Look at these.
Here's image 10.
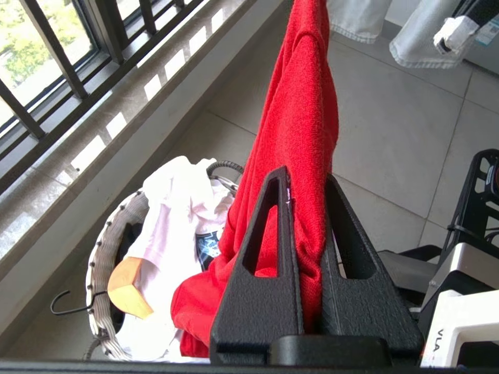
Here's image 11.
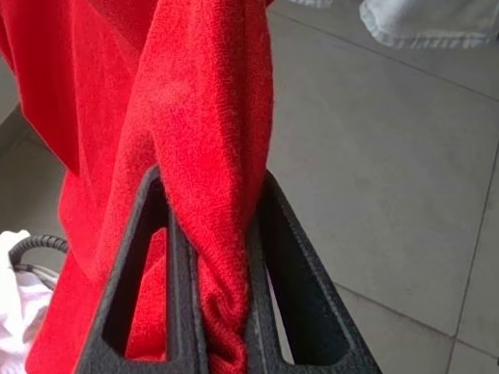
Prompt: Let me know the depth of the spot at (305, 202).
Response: ~1.208 metres

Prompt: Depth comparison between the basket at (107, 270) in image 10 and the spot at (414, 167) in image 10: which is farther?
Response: the spot at (414, 167) in image 10

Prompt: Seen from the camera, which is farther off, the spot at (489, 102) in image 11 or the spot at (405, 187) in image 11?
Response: the spot at (489, 102) in image 11

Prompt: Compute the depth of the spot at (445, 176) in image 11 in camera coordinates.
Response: ~1.319 metres

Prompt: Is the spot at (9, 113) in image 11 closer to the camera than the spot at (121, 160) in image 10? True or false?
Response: false

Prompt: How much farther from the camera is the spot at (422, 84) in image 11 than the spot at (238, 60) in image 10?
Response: 0.235 metres

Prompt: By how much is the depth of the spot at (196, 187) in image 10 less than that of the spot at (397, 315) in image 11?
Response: 0.432 metres

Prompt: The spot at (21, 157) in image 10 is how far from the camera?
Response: ~0.710 metres

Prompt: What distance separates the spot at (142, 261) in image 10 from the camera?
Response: ~0.641 metres

